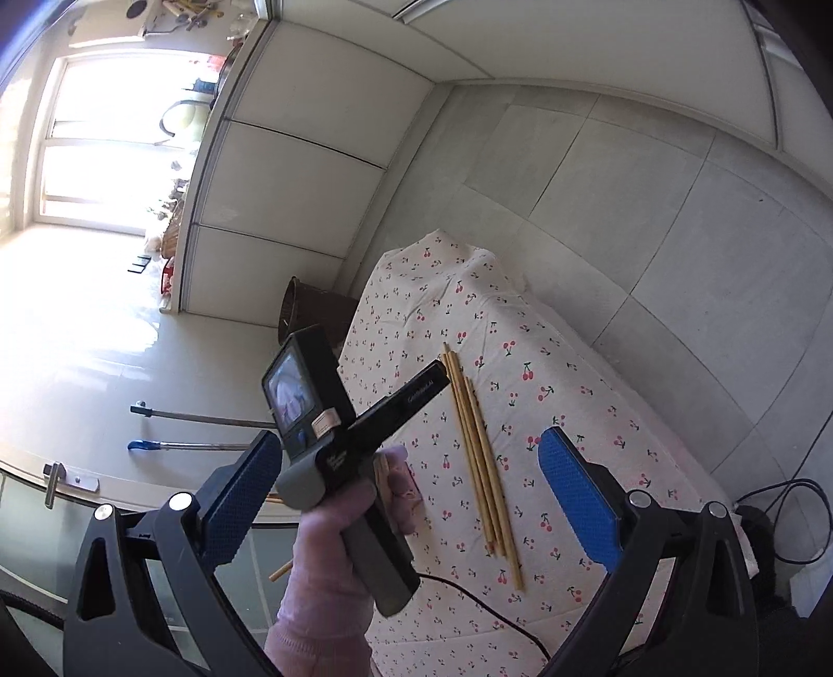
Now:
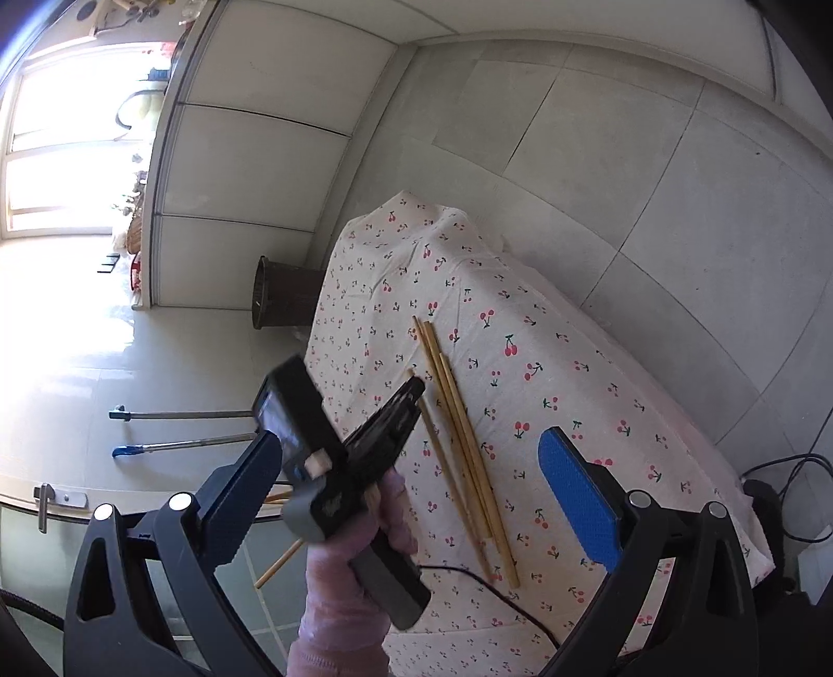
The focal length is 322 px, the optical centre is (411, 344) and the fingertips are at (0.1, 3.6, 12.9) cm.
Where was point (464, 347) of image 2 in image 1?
[487, 372]
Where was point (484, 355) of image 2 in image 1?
[505, 379]
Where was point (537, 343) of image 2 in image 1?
[550, 371]
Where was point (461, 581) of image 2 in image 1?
[467, 586]
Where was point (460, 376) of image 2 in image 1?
[482, 397]
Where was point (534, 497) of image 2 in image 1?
[541, 502]
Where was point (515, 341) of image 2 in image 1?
[531, 368]
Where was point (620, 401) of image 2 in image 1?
[618, 420]
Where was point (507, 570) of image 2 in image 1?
[512, 572]
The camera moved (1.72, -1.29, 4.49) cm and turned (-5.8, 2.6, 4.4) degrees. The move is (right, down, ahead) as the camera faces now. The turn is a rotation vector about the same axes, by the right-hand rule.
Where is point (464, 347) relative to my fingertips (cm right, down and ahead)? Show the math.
In image 1: (487, 372)
Lens distortion: small
Corrected for the turn = (487, 372) rotated by (5.8, -2.6, -4.4) degrees = (472, 334)
Disparity in y = 334 − 347 = -13 px
Pixels from centre = 334 − 344 = -10 px
Depth = (focal length × move down − pixels from centre × move ahead) ÷ disparity = (322 × (-1.29) − (-10) × 4.49) ÷ (-13) = (-415.38 − (-44.9)) ÷ (-13) = -370.48 ÷ (-13) = 28.5 cm
Right of the camera = (x − centre x) × depth ÷ focal length = (464 − 411) × 28.5 ÷ 322 = 4.7 cm
Down from the camera = (y − centre y) × depth ÷ focal length = (347 − 344) × 28.5 ÷ 322 = 0.3 cm
Offset = (right, down, depth) − fingertips = (4.7, 0.3, 28.5) − (0.1, 3.6, 12.9) = (4.6, -3.3, 15.6) cm
Between the fingers? no
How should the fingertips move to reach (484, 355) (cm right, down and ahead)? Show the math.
In image 1: (505, 379)
Lens distortion: too large to triangulate
Depth by eye ≈ 27.1 cm
Right of the camera ≈ 6.3 cm
Down from the camera ≈ 1.0 cm
Offset = (right, down, depth) − fingertips = (6.3, 1.0, 27.1) − (0.1, 3.6, 12.9) = (6.2, -2.6, 14.2) cm
Between the fingers? no
